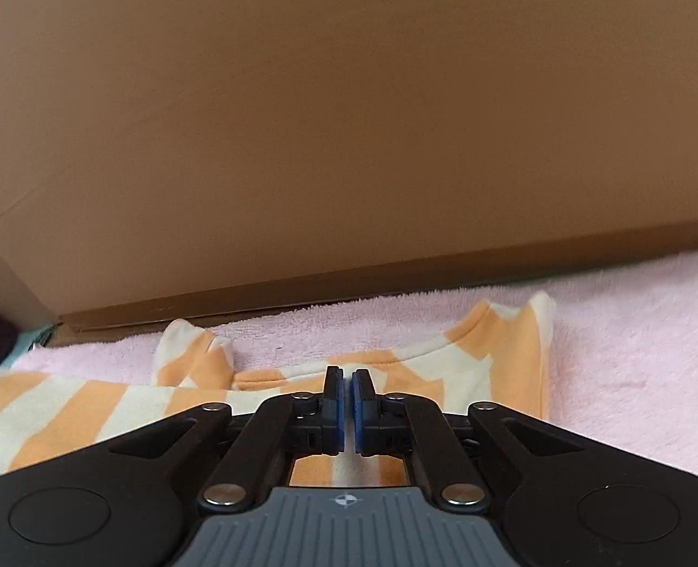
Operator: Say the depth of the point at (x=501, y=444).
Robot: About 2.8 inches
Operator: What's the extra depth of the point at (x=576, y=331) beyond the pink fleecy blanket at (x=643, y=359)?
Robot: About 1.1 inches
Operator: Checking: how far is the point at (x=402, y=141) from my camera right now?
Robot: About 6.5 inches
